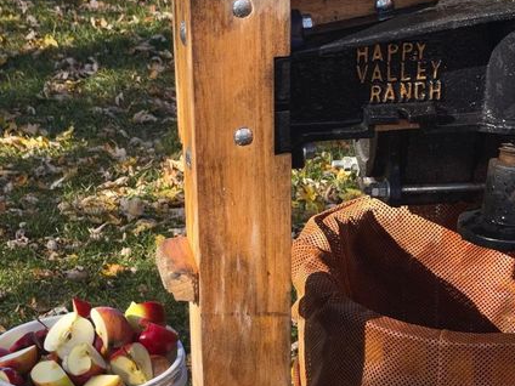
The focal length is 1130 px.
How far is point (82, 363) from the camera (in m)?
3.174
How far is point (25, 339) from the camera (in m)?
3.336
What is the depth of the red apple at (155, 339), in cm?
330.3
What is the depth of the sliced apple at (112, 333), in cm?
331.6
